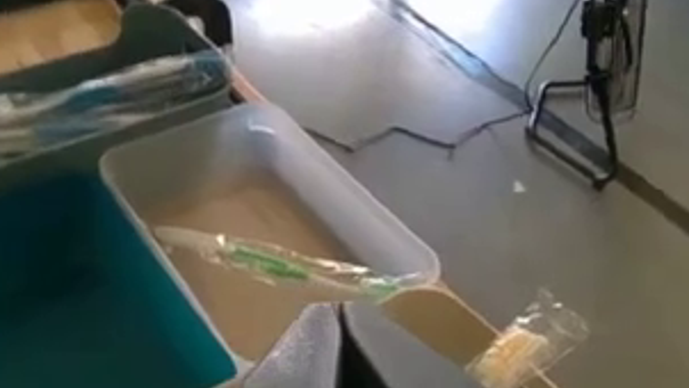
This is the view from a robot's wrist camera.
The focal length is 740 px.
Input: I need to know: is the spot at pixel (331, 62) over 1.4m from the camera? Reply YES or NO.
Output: YES.
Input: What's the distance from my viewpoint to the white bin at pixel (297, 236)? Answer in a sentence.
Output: The white bin at pixel (297, 236) has a depth from the camera of 0.49m.
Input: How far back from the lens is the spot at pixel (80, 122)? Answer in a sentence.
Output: The spot at pixel (80, 122) is at a depth of 0.49m.
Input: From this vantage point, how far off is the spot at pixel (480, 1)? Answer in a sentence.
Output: The spot at pixel (480, 1) has a depth from the camera of 2.65m.
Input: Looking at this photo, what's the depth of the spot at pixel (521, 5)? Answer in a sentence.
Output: The camera's distance to the spot at pixel (521, 5) comes out to 2.66m.
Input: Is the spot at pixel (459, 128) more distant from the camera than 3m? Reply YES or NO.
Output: NO.
